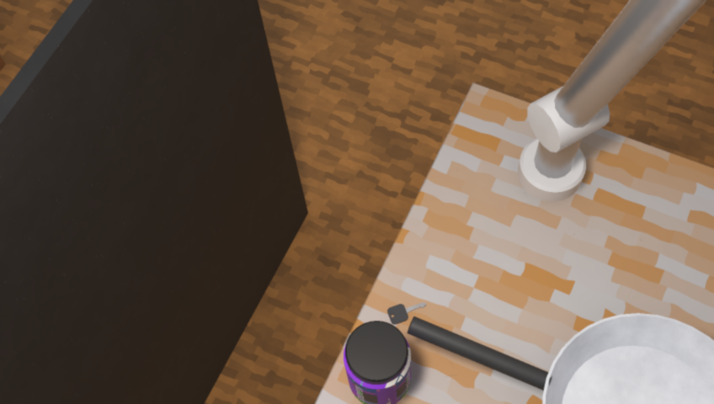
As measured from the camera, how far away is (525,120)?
1197mm

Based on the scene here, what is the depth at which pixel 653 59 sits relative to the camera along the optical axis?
212.6 cm

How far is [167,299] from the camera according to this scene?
1.43 m

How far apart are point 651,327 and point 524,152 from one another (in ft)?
0.89

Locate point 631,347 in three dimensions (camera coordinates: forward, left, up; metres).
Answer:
(1.045, -0.330, -0.175)

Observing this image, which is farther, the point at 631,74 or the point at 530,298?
the point at 530,298

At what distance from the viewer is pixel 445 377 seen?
104.4cm

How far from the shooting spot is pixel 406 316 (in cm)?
107.8

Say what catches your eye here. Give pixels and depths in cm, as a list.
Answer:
- jar (377, 363): 93.9 cm

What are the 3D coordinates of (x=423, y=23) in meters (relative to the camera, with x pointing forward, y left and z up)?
(2.211, -0.171, 0.456)

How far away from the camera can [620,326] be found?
3.374 feet

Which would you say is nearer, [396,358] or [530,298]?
[396,358]

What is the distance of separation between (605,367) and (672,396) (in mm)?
81

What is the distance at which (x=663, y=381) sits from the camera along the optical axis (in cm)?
102.4

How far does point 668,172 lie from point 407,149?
3.115ft

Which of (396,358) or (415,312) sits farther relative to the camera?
(415,312)

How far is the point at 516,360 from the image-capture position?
998 mm

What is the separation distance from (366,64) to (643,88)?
26.57 inches
